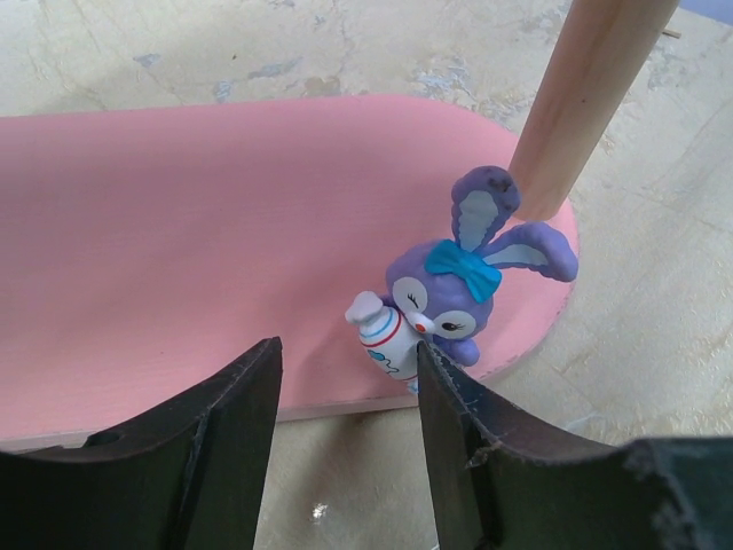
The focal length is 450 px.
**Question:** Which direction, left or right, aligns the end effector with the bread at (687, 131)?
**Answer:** No bread in view, so I can't say.

